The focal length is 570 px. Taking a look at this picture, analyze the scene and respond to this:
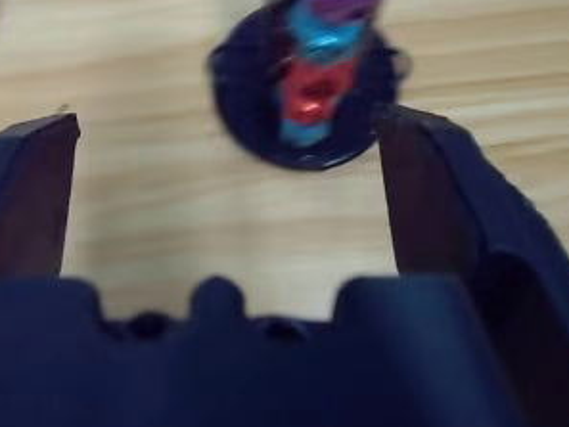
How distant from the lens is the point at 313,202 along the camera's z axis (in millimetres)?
331

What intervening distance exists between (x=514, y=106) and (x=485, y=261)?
11.78 inches

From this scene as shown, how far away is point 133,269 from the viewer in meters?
0.316

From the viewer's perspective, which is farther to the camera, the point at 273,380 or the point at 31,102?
the point at 31,102

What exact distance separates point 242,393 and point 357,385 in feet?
0.033

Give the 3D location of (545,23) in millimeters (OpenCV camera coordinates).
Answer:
(160, -117, 360)

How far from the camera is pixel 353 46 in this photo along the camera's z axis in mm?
216

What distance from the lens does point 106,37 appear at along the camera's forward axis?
1.119 feet

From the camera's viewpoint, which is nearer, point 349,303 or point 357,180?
point 349,303

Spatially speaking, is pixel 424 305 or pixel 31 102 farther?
pixel 31 102

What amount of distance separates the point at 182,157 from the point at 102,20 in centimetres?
10.8

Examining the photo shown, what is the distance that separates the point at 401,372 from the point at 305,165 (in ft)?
0.904

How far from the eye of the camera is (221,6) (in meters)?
0.350

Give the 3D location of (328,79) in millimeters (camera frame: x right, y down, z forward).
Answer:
(19, -56, 239)

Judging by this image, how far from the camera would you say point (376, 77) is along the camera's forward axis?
339mm

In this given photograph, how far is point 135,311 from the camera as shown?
31.2 cm

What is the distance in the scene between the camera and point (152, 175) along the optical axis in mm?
327

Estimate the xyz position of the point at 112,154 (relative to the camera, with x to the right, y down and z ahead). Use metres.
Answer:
(-0.102, -0.035, 0.328)

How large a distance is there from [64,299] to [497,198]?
0.061 metres

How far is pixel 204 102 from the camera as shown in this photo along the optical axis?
0.337 metres
